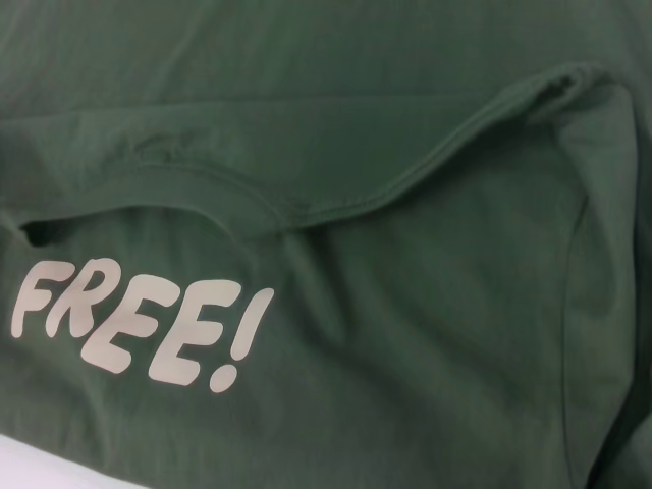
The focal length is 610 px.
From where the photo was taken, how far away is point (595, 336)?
0.220 m

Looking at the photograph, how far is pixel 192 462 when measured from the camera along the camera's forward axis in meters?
0.275

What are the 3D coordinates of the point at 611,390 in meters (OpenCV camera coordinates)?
(0.095, 0.049, 0.213)

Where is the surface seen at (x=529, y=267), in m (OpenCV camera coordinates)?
(0.077, 0.008, 0.242)

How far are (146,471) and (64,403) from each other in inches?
2.75

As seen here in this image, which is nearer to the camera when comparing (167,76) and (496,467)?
(496,467)

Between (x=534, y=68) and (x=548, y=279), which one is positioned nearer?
(x=548, y=279)

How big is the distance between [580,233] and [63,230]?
0.294m

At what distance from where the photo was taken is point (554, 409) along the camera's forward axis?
8.57 inches

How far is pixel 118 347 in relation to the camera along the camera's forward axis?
0.320m

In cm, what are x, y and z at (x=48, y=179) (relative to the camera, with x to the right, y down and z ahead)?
(-18.5, -4.3, 40.6)

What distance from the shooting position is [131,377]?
309 millimetres

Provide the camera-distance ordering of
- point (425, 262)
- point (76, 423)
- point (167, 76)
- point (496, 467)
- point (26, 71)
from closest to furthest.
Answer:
point (496, 467) → point (425, 262) → point (76, 423) → point (167, 76) → point (26, 71)

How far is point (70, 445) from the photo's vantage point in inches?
12.22

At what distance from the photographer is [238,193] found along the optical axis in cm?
32.7

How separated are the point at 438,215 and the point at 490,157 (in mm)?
34

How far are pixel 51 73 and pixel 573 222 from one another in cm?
38.4

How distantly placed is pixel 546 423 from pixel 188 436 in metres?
0.155

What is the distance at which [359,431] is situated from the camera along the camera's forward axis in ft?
0.811

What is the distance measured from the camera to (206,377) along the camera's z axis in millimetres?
290

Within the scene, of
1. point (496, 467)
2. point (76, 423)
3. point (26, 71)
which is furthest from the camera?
point (26, 71)

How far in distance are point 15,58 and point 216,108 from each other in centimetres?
22.7

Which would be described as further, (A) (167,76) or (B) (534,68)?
(A) (167,76)
